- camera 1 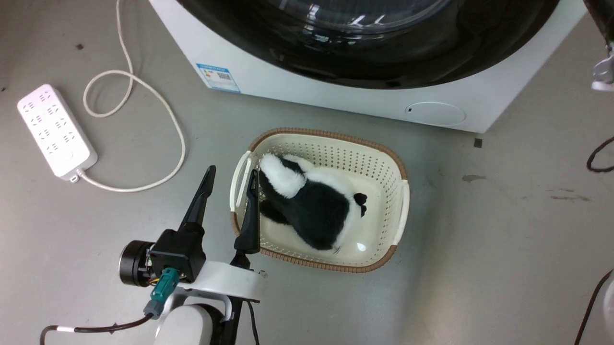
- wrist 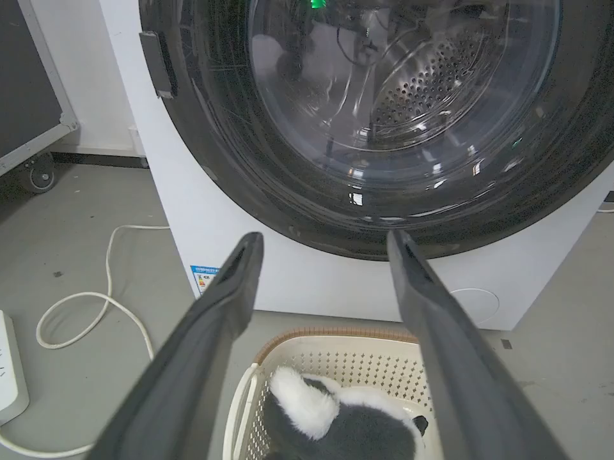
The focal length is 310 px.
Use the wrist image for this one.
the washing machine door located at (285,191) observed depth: 38.4 centimetres.
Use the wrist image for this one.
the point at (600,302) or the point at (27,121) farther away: The point at (27,121).
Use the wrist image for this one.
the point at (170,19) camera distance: 28.6 centimetres.
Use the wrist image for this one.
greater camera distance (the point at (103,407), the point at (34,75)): The point at (34,75).
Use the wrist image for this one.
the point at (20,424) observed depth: 49.5 centimetres.
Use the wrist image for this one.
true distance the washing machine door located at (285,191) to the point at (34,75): 95.4 centimetres.
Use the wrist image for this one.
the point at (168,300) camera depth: 67.0 centimetres.
